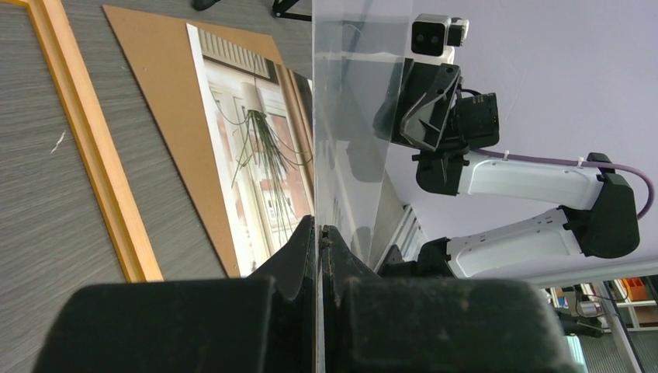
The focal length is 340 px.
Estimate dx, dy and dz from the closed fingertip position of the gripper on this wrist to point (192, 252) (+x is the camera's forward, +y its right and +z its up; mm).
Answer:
(207, -142, -50)

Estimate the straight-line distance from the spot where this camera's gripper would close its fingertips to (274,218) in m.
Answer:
0.331

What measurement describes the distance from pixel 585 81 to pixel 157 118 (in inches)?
31.77

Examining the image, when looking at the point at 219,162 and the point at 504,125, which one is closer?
the point at 219,162

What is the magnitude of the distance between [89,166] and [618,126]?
922 mm

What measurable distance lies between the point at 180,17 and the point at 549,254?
2.106 ft

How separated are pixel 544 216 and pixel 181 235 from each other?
0.529m

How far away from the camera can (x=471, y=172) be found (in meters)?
0.481

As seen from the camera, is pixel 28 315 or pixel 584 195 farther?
pixel 584 195

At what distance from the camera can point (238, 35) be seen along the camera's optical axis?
1.753 feet

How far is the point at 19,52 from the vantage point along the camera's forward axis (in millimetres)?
280

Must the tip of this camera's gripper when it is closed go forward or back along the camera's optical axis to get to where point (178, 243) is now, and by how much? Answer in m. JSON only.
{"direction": "forward", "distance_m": 0.197}

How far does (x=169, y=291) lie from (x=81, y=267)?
12.04 inches

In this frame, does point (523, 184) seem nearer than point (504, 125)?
Yes

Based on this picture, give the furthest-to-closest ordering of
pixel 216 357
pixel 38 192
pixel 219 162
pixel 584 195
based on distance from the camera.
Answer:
pixel 584 195, pixel 219 162, pixel 38 192, pixel 216 357

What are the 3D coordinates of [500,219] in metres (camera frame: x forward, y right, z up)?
(0.876, 0.451, -0.084)

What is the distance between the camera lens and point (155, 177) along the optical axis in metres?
0.347

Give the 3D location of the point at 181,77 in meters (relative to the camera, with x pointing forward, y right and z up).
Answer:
(0.412, -0.181, 0.136)

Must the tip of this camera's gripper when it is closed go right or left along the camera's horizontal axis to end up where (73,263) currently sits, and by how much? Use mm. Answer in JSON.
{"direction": "left", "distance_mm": 202}

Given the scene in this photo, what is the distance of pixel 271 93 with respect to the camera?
561 mm

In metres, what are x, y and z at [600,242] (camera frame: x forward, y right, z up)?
(0.466, 0.382, -0.076)

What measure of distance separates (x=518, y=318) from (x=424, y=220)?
3.178 ft

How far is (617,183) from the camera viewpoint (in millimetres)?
434

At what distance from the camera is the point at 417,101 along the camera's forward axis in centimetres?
36.1

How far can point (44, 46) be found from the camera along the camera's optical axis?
292 millimetres

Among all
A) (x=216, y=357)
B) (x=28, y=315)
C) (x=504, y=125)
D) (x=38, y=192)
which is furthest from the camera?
(x=504, y=125)

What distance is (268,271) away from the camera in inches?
3.40
